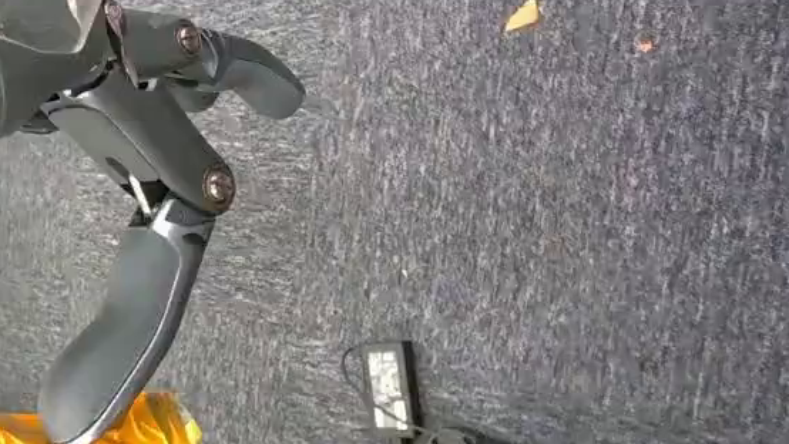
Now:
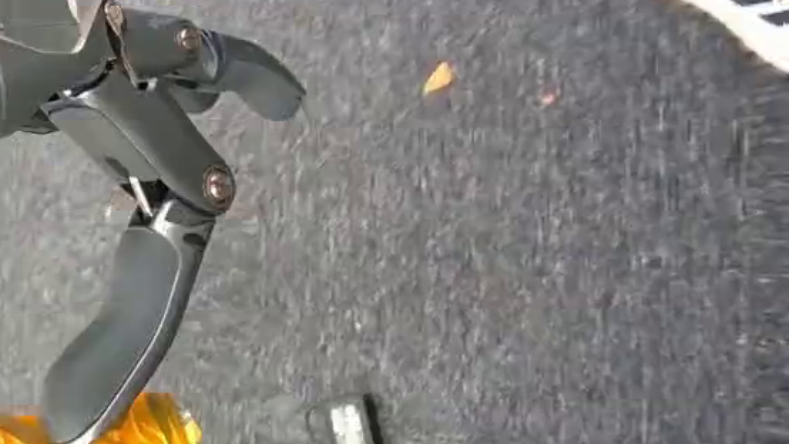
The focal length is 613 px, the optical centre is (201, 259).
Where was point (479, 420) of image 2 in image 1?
[520, 379]
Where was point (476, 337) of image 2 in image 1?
[528, 295]
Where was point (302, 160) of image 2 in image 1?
[364, 96]
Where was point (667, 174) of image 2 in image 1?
[769, 138]
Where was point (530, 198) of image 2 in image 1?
[608, 154]
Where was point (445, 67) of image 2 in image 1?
[532, 4]
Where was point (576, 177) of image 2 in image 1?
[663, 134]
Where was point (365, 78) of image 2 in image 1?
[441, 11]
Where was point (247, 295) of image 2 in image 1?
[293, 232]
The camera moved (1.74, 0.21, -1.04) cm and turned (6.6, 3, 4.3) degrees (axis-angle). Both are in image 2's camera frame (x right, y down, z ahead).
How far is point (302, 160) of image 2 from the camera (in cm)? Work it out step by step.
Match in image 1: (364, 96)
Lens distortion: small
Without the rotation = (364, 96) rotated by (-6.6, -3, -4.3) degrees = (317, 161)
Disparity in x = 317 - 302 = 15 px
Pixels from centre = 317 - 201 = 116 px
Depth = (focal length * move right - pixels from centre * move ahead) / disparity = (613 * 1.74 - 116 * (-1.04)) / 15 = (1066.62 - (-120.64)) / 15 = 1187.26 / 15 = 79.2 cm
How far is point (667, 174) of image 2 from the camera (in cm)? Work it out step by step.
Match in image 1: (769, 138)
Lens distortion: too large to triangulate
Depth by eye ~ 54.5 cm
